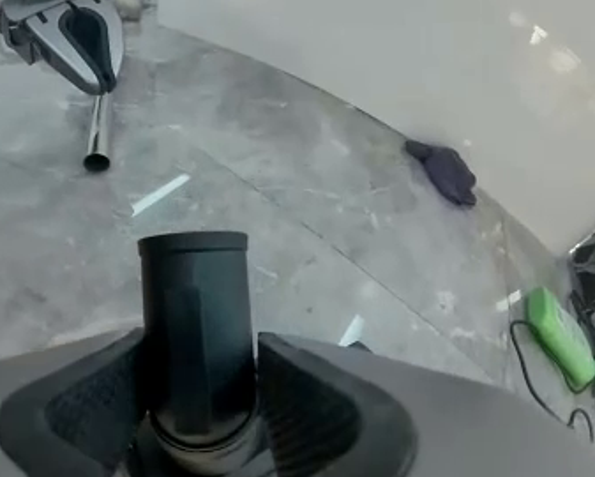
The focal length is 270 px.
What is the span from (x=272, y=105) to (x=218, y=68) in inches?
7.56

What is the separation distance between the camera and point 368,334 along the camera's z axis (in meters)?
0.275

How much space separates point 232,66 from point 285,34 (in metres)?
0.163

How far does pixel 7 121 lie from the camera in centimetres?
21.9

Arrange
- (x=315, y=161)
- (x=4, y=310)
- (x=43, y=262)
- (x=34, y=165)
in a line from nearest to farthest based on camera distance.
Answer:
(x=4, y=310), (x=43, y=262), (x=34, y=165), (x=315, y=161)

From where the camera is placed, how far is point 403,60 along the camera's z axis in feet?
1.704

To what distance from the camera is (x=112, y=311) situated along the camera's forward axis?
183mm

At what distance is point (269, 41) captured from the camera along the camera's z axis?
59.2 centimetres

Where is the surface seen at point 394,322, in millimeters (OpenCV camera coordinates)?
(106, 90, 298)

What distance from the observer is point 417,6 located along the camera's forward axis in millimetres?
433

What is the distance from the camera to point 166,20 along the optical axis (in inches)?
24.60

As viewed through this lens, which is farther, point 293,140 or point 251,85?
point 251,85

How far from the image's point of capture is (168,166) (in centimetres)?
29.6

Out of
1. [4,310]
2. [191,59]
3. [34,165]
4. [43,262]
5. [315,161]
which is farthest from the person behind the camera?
[191,59]

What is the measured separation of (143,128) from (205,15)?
1.844ft

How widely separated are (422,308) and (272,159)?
273 mm

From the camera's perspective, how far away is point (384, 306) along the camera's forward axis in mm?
304

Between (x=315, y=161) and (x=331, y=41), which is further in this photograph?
(x=331, y=41)

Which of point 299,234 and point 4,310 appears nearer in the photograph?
point 4,310

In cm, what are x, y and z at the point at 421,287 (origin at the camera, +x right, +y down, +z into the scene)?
(15.5, 6.1, 34.5)

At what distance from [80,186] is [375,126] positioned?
1.947ft

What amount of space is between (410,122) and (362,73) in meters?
0.156

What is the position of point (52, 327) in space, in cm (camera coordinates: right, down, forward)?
(-18.6, 8.2, 15.1)
